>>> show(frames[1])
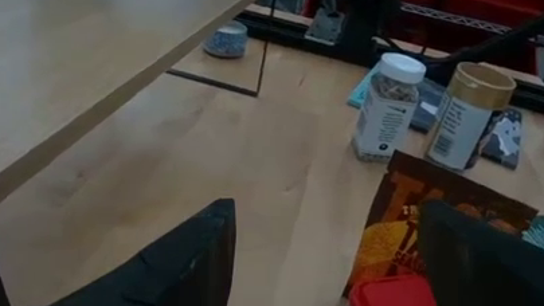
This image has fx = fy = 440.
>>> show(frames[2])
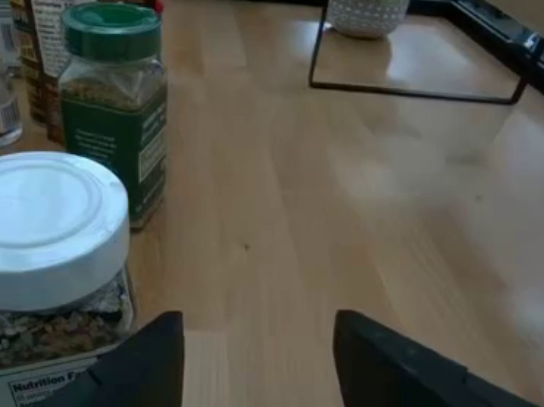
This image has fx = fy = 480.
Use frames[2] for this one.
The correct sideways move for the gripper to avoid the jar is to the right.
